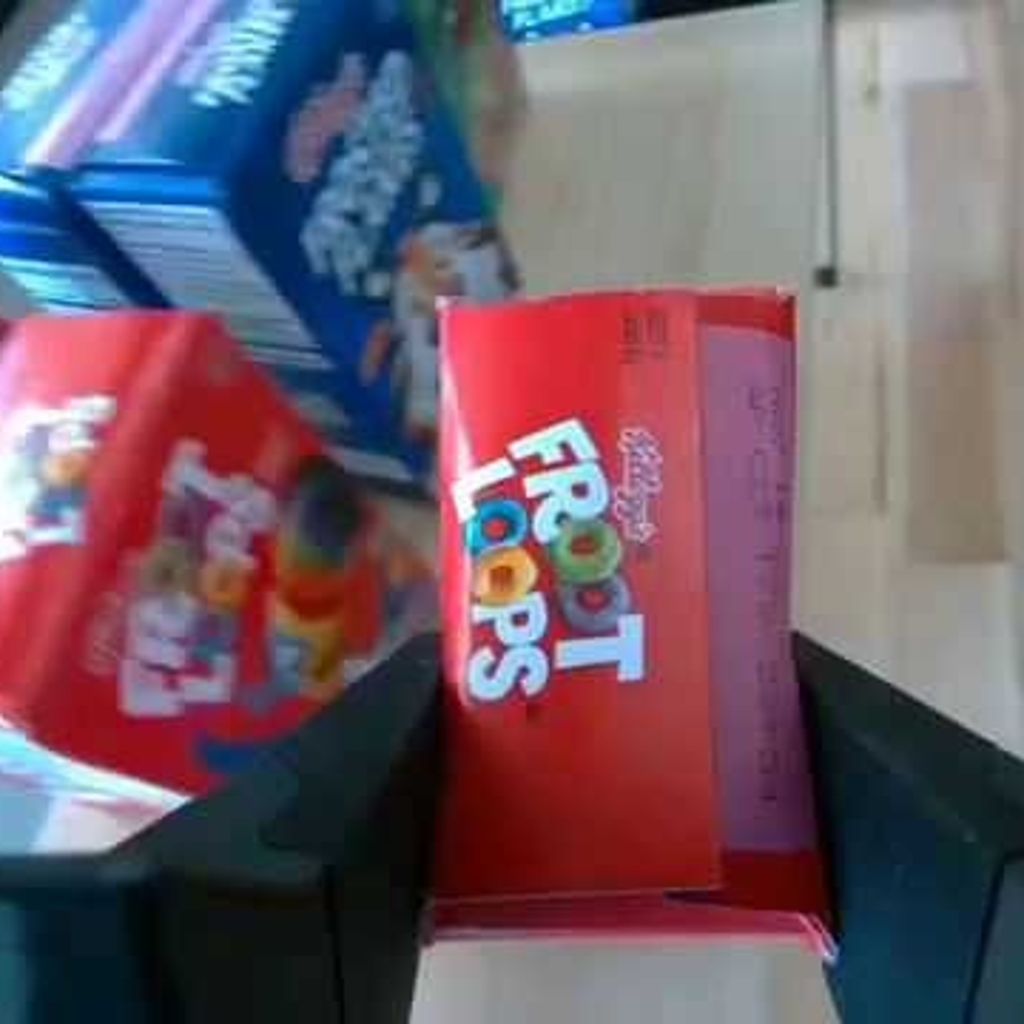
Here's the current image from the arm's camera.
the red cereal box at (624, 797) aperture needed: 1.3 inches.
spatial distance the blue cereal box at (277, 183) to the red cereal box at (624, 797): 5.7 inches.
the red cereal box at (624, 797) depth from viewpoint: 3.3 inches.
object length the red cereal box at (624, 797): 2.5 inches.
